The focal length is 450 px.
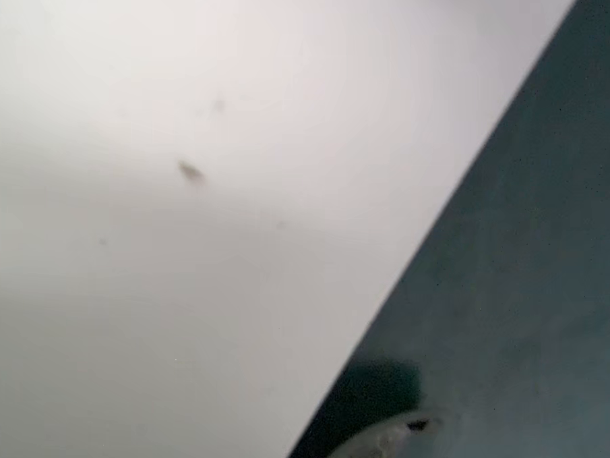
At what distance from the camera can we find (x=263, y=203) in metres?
0.064

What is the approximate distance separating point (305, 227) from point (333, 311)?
14 mm

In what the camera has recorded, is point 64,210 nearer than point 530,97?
Yes

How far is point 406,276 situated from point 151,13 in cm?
5.6

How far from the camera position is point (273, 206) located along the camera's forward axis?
0.213 ft

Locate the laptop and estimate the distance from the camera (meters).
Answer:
[34, 165], 0.055 meters

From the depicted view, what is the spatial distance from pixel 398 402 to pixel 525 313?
2.9 centimetres

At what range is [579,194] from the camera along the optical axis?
0.282 ft

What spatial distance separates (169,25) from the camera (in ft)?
0.177

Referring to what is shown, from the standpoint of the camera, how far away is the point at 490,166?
0.080 meters

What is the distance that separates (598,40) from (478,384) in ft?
0.197

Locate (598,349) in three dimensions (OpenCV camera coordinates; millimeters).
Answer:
(61, 24, 98)

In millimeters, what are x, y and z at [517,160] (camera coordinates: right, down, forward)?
(36, -10, 81)

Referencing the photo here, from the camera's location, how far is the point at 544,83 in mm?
78

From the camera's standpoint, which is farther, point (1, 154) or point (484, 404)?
point (484, 404)

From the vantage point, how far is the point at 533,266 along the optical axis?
0.089 meters

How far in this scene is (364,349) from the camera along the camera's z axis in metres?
0.085

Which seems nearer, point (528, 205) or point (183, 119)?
point (183, 119)
